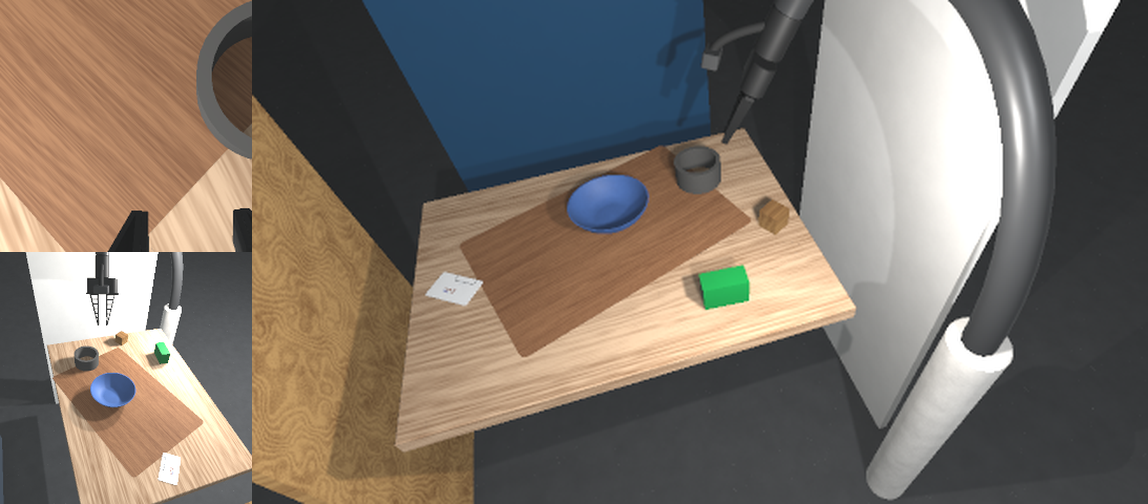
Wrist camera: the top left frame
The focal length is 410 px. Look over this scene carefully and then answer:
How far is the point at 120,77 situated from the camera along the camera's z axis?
0.284 m

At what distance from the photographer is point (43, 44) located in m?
0.296

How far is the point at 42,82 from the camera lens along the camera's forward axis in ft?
0.963

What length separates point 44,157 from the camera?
289 millimetres

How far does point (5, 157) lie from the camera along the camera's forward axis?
0.293 m

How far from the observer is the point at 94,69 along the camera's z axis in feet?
0.945
